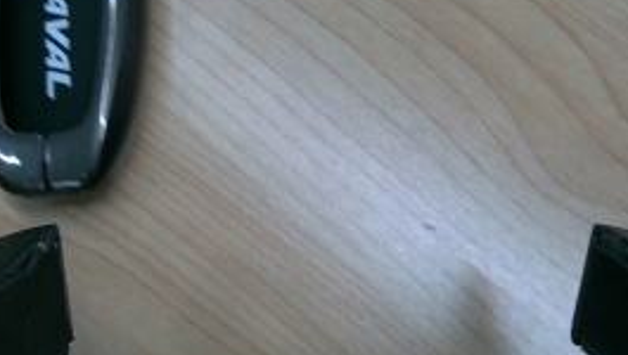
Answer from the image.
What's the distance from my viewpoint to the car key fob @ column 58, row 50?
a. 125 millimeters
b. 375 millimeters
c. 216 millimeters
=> a
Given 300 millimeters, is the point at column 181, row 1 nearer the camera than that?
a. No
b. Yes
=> b
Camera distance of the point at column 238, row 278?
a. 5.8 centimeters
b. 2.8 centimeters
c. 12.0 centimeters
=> c
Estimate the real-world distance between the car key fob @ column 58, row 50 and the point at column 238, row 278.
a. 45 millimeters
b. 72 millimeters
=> b
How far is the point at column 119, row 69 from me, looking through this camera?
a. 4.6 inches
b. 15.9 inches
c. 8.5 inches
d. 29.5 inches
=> a
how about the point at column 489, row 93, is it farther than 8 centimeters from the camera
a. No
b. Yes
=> b
